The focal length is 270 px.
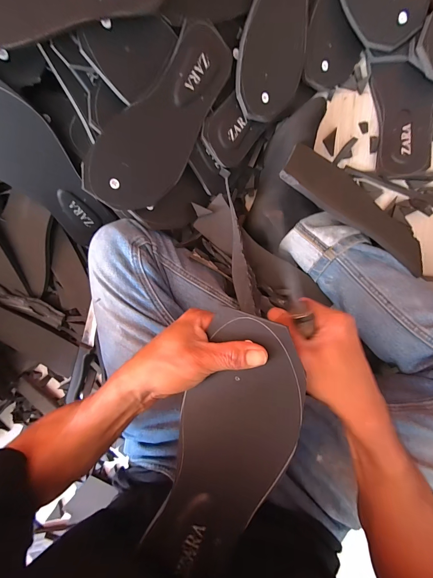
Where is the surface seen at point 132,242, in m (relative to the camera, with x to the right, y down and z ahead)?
(-0.109, -0.061, 0.351)

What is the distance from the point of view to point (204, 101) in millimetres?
359

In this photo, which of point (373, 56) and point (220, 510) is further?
point (373, 56)

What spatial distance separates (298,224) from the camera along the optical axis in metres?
0.404

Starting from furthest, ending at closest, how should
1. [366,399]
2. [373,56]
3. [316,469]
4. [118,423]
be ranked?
[373,56]
[316,469]
[118,423]
[366,399]

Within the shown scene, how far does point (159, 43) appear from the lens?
1.046 feet

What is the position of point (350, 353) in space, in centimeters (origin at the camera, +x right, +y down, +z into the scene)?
(11.4, 5.5, 23.0)

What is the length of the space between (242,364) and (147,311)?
0.182m

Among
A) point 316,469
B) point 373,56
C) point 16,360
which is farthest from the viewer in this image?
point 16,360

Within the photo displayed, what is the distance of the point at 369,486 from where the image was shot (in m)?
0.249

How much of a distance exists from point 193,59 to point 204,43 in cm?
2.5

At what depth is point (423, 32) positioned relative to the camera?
38.5cm

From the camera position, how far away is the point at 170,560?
9.33 inches

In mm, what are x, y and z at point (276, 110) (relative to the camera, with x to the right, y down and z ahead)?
(90, -266, 402)

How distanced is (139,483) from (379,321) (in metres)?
0.386

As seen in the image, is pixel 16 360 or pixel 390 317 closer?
pixel 390 317

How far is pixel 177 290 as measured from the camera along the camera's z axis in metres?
0.386

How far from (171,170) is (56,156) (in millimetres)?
151

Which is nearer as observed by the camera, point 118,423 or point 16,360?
point 118,423

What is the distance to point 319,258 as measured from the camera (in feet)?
1.303

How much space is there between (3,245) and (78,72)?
0.288 metres

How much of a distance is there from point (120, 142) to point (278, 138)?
24.1cm

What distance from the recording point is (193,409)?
0.239 metres
